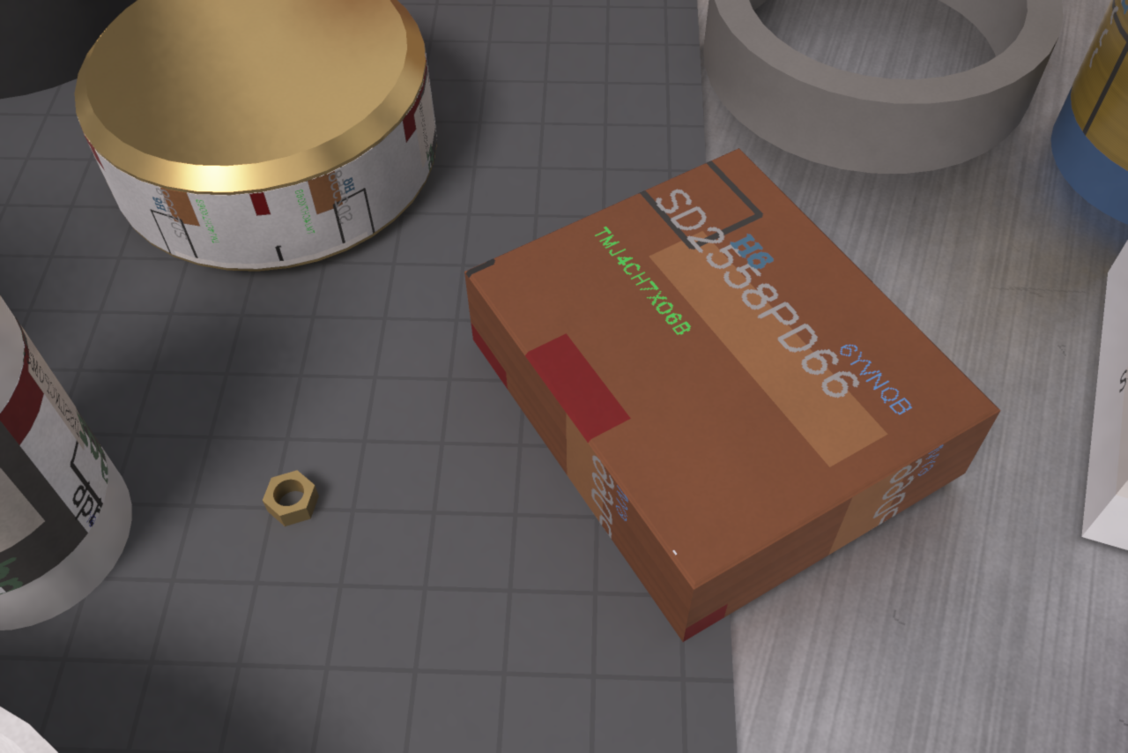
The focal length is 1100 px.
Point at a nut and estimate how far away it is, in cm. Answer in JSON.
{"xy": [285, 487], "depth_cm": 23.5}
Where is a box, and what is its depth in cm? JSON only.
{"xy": [722, 384], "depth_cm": 22.1}
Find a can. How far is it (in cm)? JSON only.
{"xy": [259, 125], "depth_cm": 25.3}
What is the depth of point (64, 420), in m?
0.204
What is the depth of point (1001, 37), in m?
0.318
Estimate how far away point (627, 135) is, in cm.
30.1
